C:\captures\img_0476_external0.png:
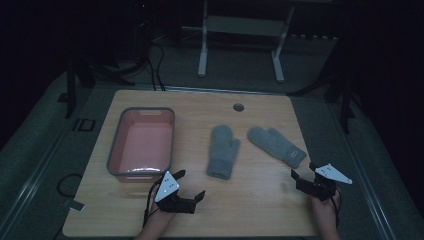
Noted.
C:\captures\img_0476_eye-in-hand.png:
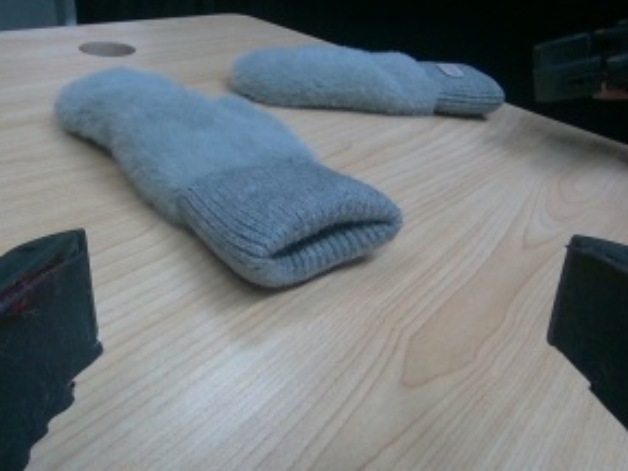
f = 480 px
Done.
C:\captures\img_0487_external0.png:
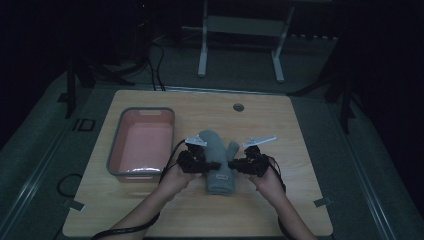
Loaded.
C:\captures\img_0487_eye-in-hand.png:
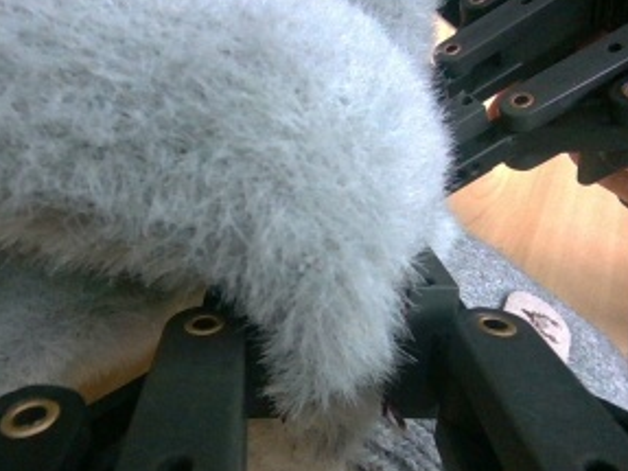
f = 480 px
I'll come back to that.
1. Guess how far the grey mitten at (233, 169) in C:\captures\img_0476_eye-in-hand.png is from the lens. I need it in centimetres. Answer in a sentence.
The z-distance from the camera to the grey mitten at (233, 169) in C:\captures\img_0476_eye-in-hand.png is 21.8cm.
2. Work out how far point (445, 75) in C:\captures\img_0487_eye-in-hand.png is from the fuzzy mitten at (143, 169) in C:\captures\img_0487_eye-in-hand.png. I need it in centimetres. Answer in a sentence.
As the crow flies, point (445, 75) in C:\captures\img_0487_eye-in-hand.png to the fuzzy mitten at (143, 169) in C:\captures\img_0487_eye-in-hand.png is 10.7cm.
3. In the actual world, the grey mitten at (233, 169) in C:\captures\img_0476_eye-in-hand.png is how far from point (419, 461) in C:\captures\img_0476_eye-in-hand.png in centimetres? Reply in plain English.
Straight-line distance, the grey mitten at (233, 169) in C:\captures\img_0476_eye-in-hand.png to point (419, 461) in C:\captures\img_0476_eye-in-hand.png: 14.0cm.
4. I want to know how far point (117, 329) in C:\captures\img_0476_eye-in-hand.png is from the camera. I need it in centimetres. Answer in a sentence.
In camera coordinates, point (117, 329) in C:\captures\img_0476_eye-in-hand.png has a depth of 16.6cm.
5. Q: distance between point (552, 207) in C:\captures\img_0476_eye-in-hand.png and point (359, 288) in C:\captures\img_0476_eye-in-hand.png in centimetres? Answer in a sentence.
As the crow flies, point (552, 207) in C:\captures\img_0476_eye-in-hand.png to point (359, 288) in C:\captures\img_0476_eye-in-hand.png is 16.2cm.
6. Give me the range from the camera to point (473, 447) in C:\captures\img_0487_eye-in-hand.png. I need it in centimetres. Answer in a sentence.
The camera sees point (473, 447) in C:\captures\img_0487_eye-in-hand.png at a depth of 7.1cm.
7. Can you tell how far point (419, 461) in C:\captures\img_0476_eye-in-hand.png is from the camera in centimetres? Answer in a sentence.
Looking through the camera, point (419, 461) in C:\captures\img_0476_eye-in-hand.png is about 14.6cm away.
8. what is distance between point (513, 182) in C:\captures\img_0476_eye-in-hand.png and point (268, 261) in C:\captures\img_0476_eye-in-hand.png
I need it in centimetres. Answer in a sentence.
Point (513, 182) in C:\captures\img_0476_eye-in-hand.png and point (268, 261) in C:\captures\img_0476_eye-in-hand.png sit about 21.1cm from each other.
